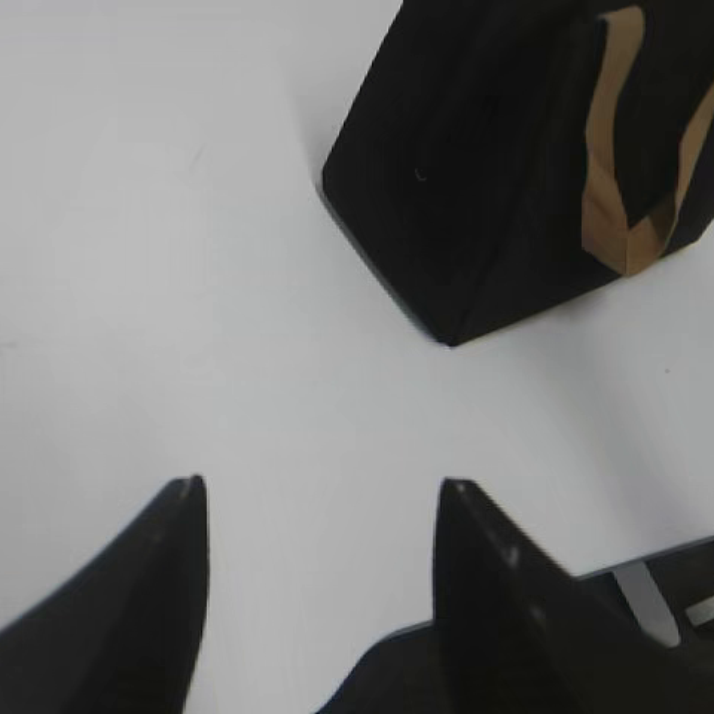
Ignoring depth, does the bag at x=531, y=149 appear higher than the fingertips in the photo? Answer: yes
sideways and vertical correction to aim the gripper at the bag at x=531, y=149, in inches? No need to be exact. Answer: right: 4, up: 1
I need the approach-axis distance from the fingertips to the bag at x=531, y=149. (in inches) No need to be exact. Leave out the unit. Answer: 9
